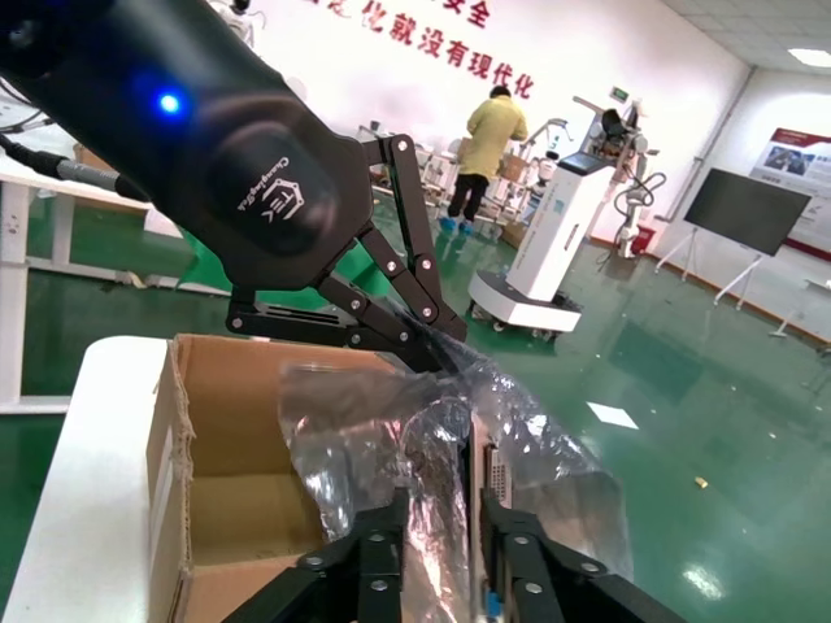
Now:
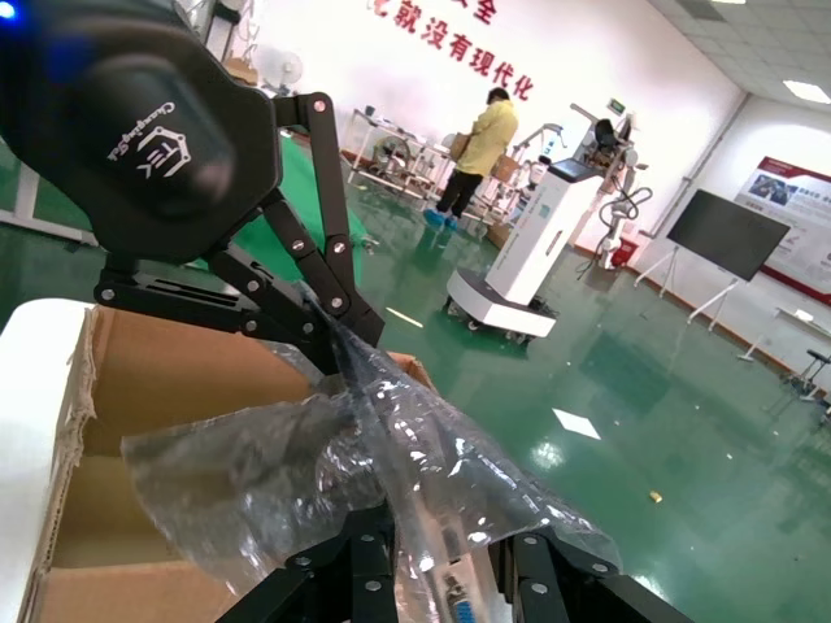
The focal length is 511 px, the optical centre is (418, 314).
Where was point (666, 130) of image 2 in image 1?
[672, 112]
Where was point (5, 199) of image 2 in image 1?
[42, 247]
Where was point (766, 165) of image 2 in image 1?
[779, 136]
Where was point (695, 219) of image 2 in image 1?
[711, 199]
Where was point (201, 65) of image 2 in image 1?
[308, 124]
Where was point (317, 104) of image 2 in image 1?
[400, 144]
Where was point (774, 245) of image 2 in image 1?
[796, 217]
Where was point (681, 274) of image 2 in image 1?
[702, 255]
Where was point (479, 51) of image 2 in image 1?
[477, 55]
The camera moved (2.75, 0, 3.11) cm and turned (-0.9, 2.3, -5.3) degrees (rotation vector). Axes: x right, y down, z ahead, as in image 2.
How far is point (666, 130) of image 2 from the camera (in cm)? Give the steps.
Same point in image 1: (672, 112)
Lens distortion: small
With the camera's turn undone = (672, 112) rotated by (0.9, -2.3, 5.3) degrees = (666, 130)
Disparity in x = 666 − 666 = 0 px, too small to triangulate
Estimated depth ≈ 663.1 cm
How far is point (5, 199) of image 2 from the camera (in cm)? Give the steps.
Same point in image 1: (42, 247)
Lens distortion: small
With the camera's turn undone = (42, 247) rotated by (0.9, -2.3, 5.3) degrees = (17, 200)
Disparity in x = 17 − 5 = 12 px
Pixels from centre = 17 − 418 = -401 px
Depth = (focal length × move right − pixels from centre × move ahead) / disparity = (511 × 2.75 − (-401) × 3.11) / 12 = (1405.25 − (-1247.11)) / 12 = 2652.36 / 12 = 221.0 cm
